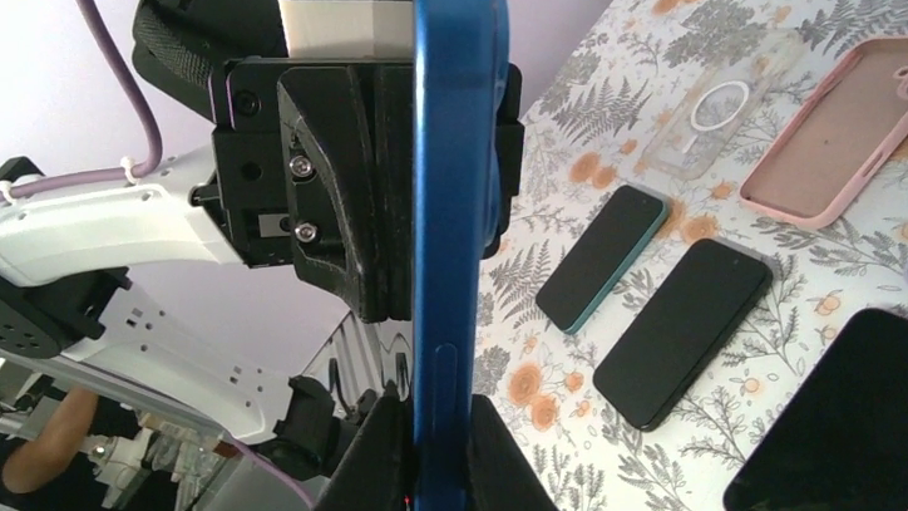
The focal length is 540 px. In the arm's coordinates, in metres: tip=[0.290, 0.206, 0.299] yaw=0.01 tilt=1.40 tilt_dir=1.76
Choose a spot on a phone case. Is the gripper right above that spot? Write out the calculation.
Phone case: at (896, 74)
Going straight down, the gripper lands: below the image
Error right in the image ~ 0.169 m
Error up in the image ~ 0.314 m
Image right, in the arm's axes = (cos(yaw), sin(yaw)) = (cos(0.01), sin(0.01)) = (1.000, 0.010)
Image up, in the arm's axes = (-sin(yaw), cos(yaw)) = (-0.010, 1.000)
Move = error right * image right + error up * image up = 0.169 * (1.000, 0.010) + 0.314 * (-0.010, 1.000) = (0.166, 0.316) m
Target = tip + move = (0.290, 0.206) + (0.166, 0.316) = (0.456, 0.522) m
Distance to move = sqrt(0.166**2 + 0.316**2) = 0.357 m
Lined up (within 0.02 m)? 0.357 >= 0.02, so no
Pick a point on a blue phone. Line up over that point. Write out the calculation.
Blue phone: at (615, 239)
Going straight down, the gripper lands: below the image
Error right in the image ~ -0.059 m
Error up in the image ~ 0.334 m
Image right, in the arm's axes = (cos(yaw), sin(yaw)) = (cos(0.01), sin(0.01)) = (1.000, 0.010)
Image up, in the arm's axes = (-sin(yaw), cos(yaw)) = (-0.010, 1.000)
Move = error right * image right + error up * image up = -0.059 * (1.000, 0.010) + 0.334 * (-0.010, 1.000) = (-0.062, 0.333) m
Target = tip + move = (0.290, 0.206) + (-0.062, 0.333) = (0.228, 0.539) m
Distance to move = sqrt((-0.062)**2 + 0.333**2) = 0.339 m
Lined up already (within 0.02 m)? 0.339 >= 0.02, so no
